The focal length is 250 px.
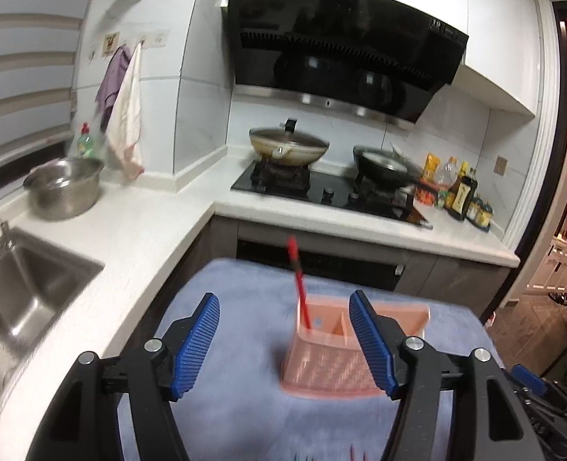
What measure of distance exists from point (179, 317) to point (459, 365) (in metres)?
0.439

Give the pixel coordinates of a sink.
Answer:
(7, 290)

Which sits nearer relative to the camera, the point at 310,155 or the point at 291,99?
the point at 310,155

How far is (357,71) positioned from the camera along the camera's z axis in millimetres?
865

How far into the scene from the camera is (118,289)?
0.351m

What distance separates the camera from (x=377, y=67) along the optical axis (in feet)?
2.681

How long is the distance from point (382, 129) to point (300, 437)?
4.177 feet

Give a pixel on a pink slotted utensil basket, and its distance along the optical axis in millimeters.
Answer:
[335, 355], 253 millimeters

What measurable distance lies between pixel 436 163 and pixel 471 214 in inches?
13.17

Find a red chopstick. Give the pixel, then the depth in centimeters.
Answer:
(297, 282), 28.5 centimeters

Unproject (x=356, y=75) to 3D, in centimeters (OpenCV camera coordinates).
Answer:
(31.3, -66.3, 88.2)

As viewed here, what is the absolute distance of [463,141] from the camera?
3.565ft

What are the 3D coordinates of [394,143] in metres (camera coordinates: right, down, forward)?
(0.577, -0.451, 1.150)

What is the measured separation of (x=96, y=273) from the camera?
1.197ft

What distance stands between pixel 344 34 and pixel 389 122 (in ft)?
1.722

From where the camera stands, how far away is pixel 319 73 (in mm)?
908

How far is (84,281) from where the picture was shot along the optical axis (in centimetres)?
33.9

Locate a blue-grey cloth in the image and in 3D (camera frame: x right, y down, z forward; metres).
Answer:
[242,412], at (-0.055, 0.246, 0.268)

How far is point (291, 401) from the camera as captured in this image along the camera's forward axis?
29.4 centimetres

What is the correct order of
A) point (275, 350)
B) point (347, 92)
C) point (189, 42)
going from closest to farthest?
1. point (275, 350)
2. point (189, 42)
3. point (347, 92)

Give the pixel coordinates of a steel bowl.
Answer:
(64, 189)

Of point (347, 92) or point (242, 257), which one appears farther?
point (347, 92)
